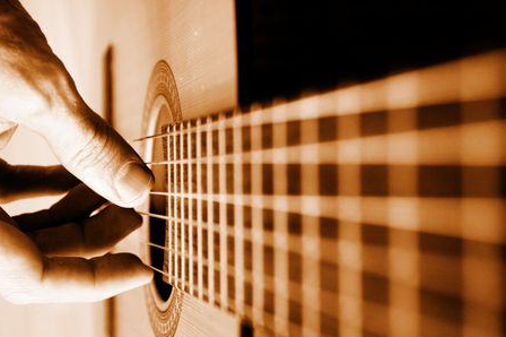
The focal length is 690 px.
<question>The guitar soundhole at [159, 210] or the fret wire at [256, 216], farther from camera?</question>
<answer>the guitar soundhole</answer>
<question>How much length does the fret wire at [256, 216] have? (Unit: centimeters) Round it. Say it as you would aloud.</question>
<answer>six centimetres</answer>
